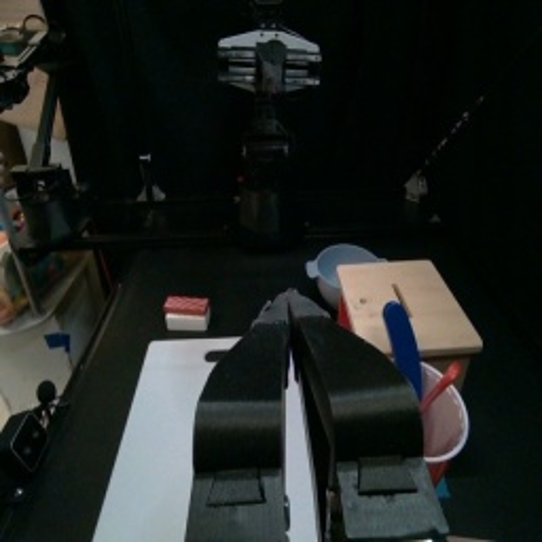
- distance camera the point at (166, 485)
In millimetres, please. Just the number.
= 398
- does the point at (128, 208) sit further than 370 mm away from the lens
= yes
- Please report the distance between the lens and the point at (189, 422). In millimetres, please. Just the number.
= 460
- Give me the depth of the point at (454, 468). In millimetres, please. Just the number.
= 410
